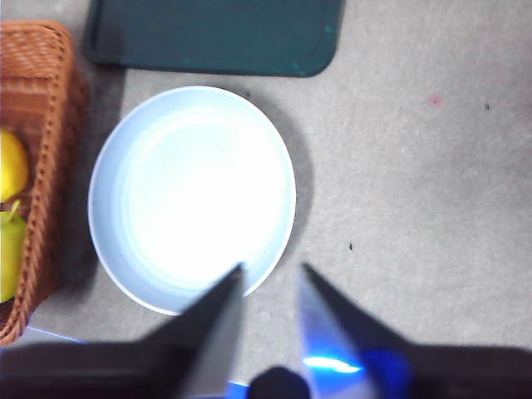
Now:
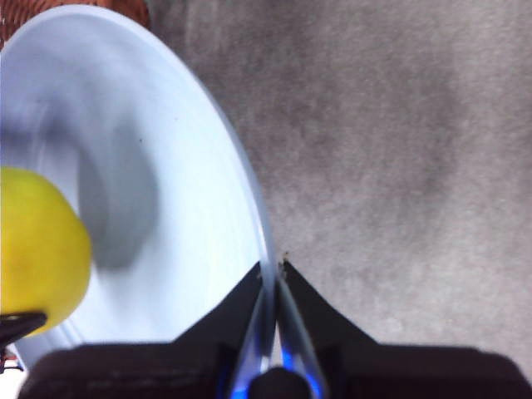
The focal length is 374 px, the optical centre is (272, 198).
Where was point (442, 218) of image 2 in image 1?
[293, 246]
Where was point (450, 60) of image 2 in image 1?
[297, 153]
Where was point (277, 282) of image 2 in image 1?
on the gripper
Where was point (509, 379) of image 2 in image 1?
on the gripper
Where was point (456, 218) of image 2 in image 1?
[301, 246]
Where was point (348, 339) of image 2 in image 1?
on the gripper
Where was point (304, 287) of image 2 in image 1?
on the gripper
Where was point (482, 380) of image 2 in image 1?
on the gripper
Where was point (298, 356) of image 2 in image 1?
on the gripper
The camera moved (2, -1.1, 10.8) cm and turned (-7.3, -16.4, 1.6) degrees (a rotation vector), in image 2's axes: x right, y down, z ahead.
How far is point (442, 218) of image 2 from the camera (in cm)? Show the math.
In image 1: (293, 246)
Lens distortion: small
With the camera's turn undone = (293, 246) rotated by (7.3, 16.4, -1.6) degrees = (406, 197)
Disparity in x = 406 - 442 = -36 px
Pixels from centre = 406 - 272 = 134 px
Depth = (focal length × move right - pixels from centre × move ahead) / disparity = (374 × 2 - 134 × 10.8) / (-36) = (748 - 1447.2) / (-36) = -699.2 / (-36) = 19.4 cm
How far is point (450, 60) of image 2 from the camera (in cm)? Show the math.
In image 1: (297, 153)
Lens distortion: small
With the camera's turn undone = (297, 153) rotated by (7.3, 16.4, -1.6) degrees = (410, 96)
Disparity in x = 410 - 450 = -40 px
Pixels from centre = 410 - 272 = 138 px
Depth = (focal length × move right - pixels from centre × move ahead) / disparity = (374 × 2 - 138 × 10.8) / (-40) = (748 - 1490.4) / (-40) = -742.4 / (-40) = 18.6 cm
